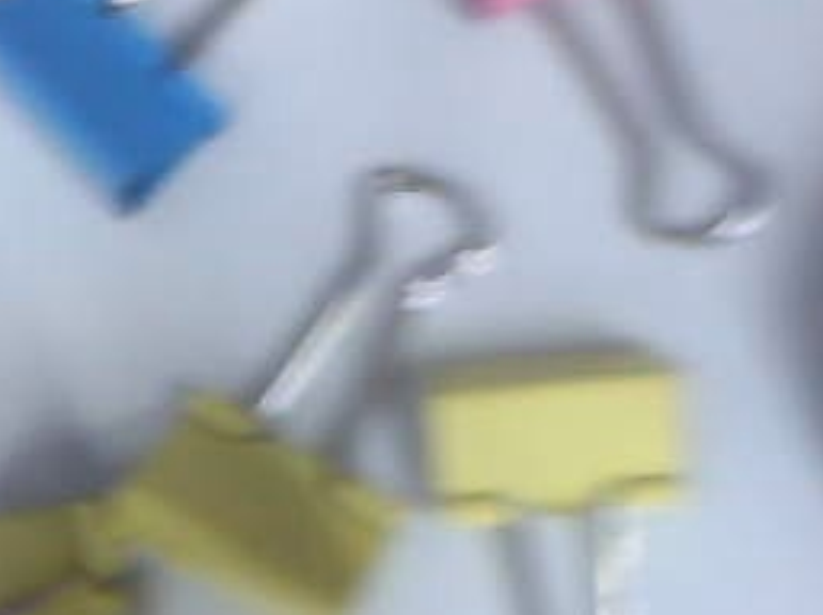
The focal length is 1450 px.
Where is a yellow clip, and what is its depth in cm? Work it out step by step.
Location: (533, 430)
Endpoints: (426, 450), (680, 418)
Apparent size = √((680 − 426)² + (450 − 418)²) = 256 px
Physical size ≈ 2.6 cm
Distance from the camera = focal length × physical size ÷ apparent size = 1450 × 2.6 ÷ 256 = 14.7 cm
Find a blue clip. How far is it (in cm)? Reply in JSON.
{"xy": [100, 78], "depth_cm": 15.5}
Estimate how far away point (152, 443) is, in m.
0.155
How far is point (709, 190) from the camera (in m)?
0.161
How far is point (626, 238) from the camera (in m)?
0.160
